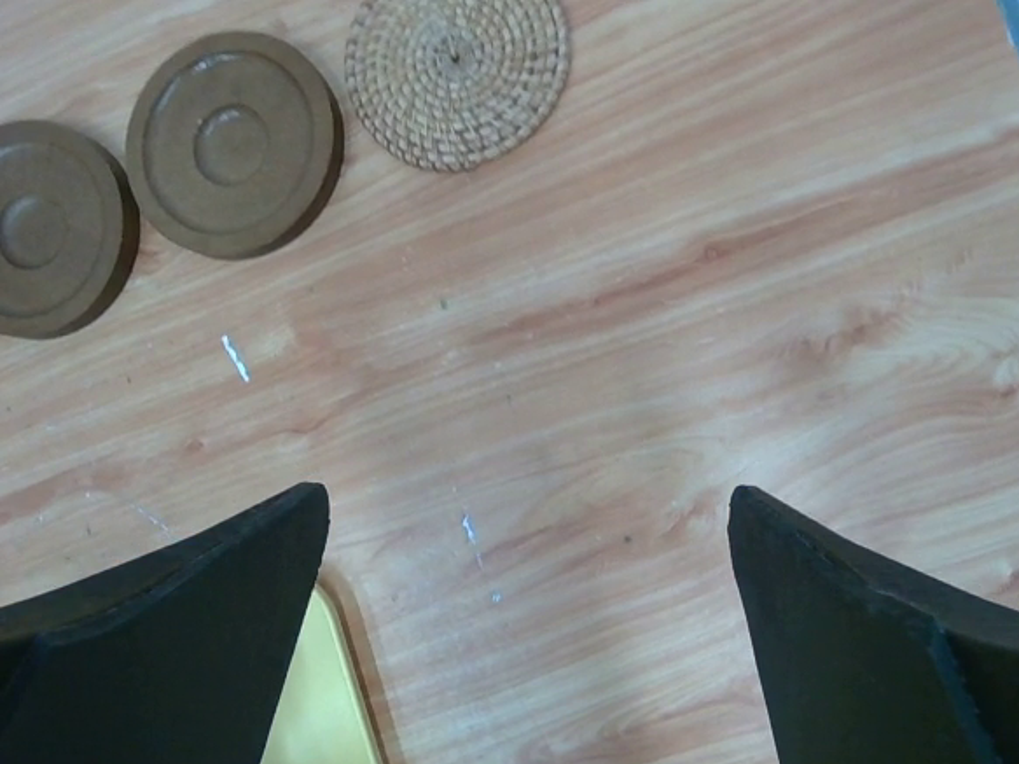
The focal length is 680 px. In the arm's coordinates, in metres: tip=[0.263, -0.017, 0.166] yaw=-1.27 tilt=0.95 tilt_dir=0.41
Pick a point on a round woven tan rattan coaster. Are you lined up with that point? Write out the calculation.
Round woven tan rattan coaster: pixel (451, 79)
Spot straight below the gripper: (589, 484)
Offset right in the image ≈ -0.065 m
Offset up in the image ≈ 0.189 m
Image right, in the arm's axes = (cos(yaw), sin(yaw)) = (cos(-1.27), sin(-1.27)) = (0.296, -0.955)
Image up, in the arm's axes = (-sin(yaw), cos(yaw)) = (0.955, 0.296)
Move = offset right × image right + offset up × image up = -0.065 × (0.296, -0.955) + 0.189 × (0.955, 0.296) = (0.161, 0.118) m
Target = tip + move = (0.263, -0.017) + (0.161, 0.118) = (0.424, 0.101) m
Distance to move = √(0.161² + 0.118²) = 0.200 m
Lined up (within 0.02 m)? 0.200 ≥ 0.02, so no
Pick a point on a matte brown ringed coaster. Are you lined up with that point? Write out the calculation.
Matte brown ringed coaster: pixel (235, 131)
Spot straight below the gripper: (589, 484)
Offset right in the image ≈ -0.172 m
Offset up in the image ≈ 0.168 m
Image right, in the arm's axes = (cos(yaw), sin(yaw)) = (cos(-1.27), sin(-1.27)) = (0.296, -0.955)
Image up, in the arm's axes = (-sin(yaw), cos(yaw)) = (0.955, 0.296)
Move = offset right × image right + offset up × image up = -0.172 × (0.296, -0.955) + 0.168 × (0.955, 0.296) = (0.110, 0.214) m
Target = tip + move = (0.263, -0.017) + (0.110, 0.214) = (0.373, 0.197) m
Distance to move = √(0.110² + 0.214²) = 0.241 m
Lined up (within 0.02 m)? 0.241 ≥ 0.02, so no
